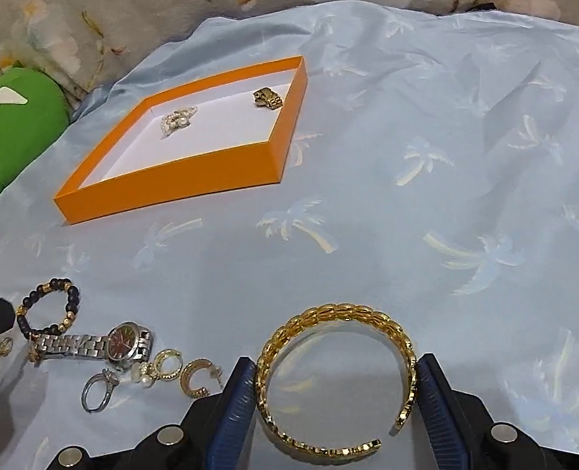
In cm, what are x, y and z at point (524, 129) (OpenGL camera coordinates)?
(16.5, 8.2, -21.2)

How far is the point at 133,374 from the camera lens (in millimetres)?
152

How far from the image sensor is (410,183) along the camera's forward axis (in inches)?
8.11

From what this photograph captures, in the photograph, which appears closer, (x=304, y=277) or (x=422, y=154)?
(x=304, y=277)

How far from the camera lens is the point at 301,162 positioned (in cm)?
25.2

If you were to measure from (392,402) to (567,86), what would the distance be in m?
0.328

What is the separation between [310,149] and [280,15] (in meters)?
0.289

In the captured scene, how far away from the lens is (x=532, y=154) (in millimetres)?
193

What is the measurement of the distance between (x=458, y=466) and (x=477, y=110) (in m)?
0.278

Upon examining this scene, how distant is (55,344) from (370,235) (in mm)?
191

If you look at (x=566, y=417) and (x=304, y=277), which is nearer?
(x=566, y=417)

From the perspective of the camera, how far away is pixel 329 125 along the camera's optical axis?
0.930ft

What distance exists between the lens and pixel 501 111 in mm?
242

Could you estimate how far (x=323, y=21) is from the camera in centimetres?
40.7

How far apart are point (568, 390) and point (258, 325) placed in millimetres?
134

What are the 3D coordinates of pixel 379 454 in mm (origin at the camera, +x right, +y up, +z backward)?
(29, -74, -103)

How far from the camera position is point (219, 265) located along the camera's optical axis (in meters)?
0.194

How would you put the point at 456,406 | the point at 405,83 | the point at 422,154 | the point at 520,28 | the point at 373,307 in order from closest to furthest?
the point at 456,406
the point at 373,307
the point at 422,154
the point at 405,83
the point at 520,28

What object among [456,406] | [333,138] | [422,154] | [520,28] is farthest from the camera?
[520,28]

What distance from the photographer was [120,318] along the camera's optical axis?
0.184 metres

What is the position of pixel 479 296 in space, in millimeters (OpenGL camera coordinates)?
(81, -25, -137)

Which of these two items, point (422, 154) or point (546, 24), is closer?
point (422, 154)

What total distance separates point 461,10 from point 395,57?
231mm
